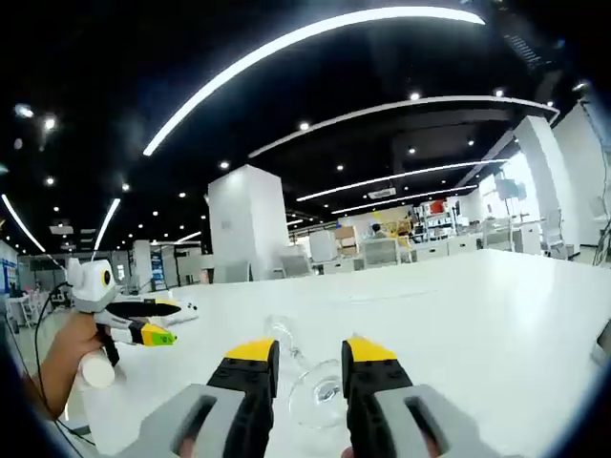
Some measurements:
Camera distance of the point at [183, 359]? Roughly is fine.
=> Approx. 26 cm
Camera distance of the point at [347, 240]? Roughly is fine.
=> Approx. 336 cm
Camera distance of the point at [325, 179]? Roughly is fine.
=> Approx. 472 cm
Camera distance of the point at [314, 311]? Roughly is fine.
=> Approx. 51 cm
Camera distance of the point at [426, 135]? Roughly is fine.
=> Approx. 298 cm
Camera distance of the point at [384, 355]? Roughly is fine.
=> Approx. 8 cm
